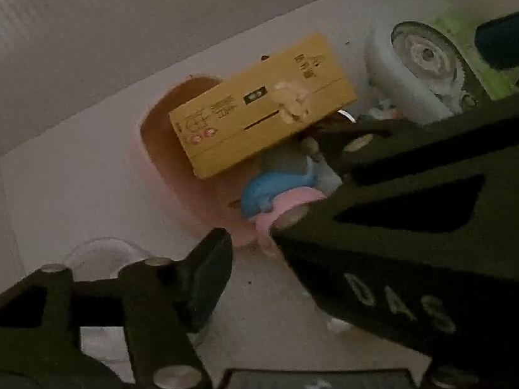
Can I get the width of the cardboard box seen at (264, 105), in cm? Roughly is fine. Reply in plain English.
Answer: The real width of the cardboard box seen at (264, 105) is roughly 3 cm.
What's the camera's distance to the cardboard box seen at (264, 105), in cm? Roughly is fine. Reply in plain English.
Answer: The cardboard box seen at (264, 105) has a depth from the camera of 18 cm.
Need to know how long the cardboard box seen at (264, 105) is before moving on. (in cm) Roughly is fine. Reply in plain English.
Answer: The true length of the cardboard box seen at (264, 105), not its pixel size, is 7 cm.
